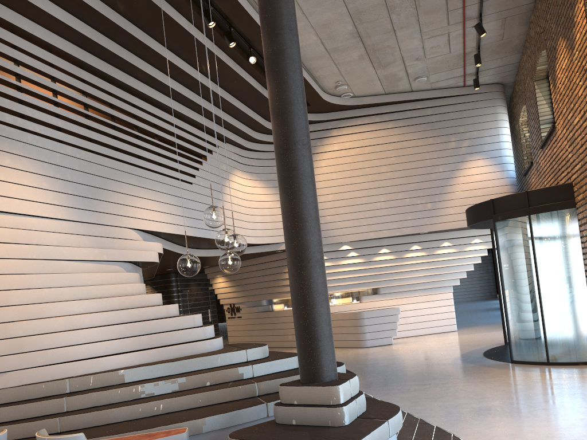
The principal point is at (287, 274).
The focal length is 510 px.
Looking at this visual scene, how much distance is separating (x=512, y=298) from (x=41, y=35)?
7944mm

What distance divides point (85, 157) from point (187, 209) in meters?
2.72

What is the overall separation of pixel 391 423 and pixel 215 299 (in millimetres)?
12980

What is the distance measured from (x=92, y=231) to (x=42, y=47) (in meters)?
2.51

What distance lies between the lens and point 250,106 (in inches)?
440

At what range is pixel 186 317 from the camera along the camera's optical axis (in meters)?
7.01

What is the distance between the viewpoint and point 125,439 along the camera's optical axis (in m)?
4.90

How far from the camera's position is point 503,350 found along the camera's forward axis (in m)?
9.77

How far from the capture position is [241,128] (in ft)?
37.8

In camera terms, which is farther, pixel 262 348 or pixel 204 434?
pixel 262 348

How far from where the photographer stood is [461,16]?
9011mm

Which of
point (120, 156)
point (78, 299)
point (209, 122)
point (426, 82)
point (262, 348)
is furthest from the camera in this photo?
point (426, 82)

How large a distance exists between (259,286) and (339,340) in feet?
10.5

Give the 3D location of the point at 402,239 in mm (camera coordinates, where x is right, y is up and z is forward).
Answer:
(2985, 910, 13175)

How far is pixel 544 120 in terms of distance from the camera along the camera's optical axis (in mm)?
9827

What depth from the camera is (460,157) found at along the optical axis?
41.0 ft

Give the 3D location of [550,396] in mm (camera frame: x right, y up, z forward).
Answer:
(3157, -1467, 6068)

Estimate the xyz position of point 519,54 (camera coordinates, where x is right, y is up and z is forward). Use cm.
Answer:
(500, 475, 1089)

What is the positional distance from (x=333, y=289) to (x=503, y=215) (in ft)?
19.3

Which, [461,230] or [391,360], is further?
[461,230]

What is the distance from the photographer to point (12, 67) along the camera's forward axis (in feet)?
20.3

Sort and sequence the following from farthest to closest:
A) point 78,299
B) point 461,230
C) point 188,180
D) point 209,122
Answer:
point 461,230 > point 209,122 > point 188,180 > point 78,299

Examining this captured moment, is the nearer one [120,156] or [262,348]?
[262,348]
